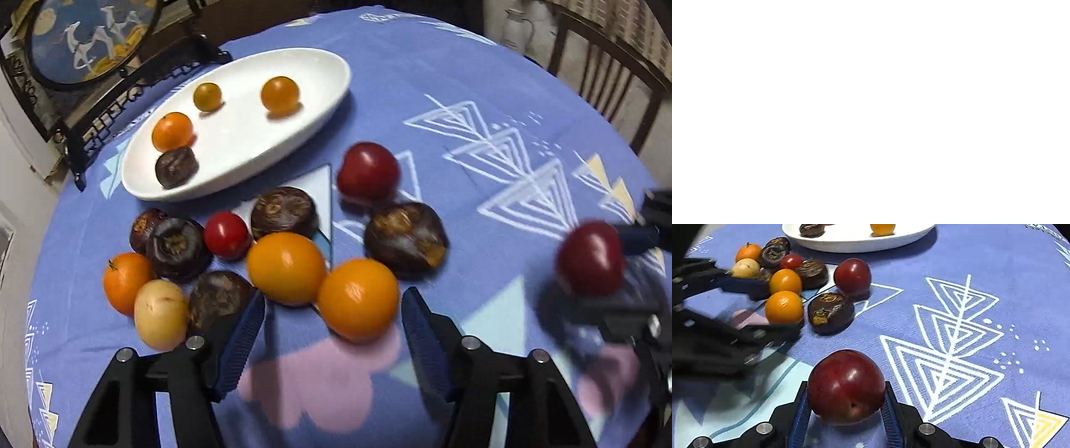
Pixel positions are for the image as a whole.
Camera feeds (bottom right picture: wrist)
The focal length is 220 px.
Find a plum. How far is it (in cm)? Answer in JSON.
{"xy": [845, 386], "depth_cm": 9.7}
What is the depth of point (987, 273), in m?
0.226
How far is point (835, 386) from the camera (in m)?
0.097
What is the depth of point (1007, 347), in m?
0.154
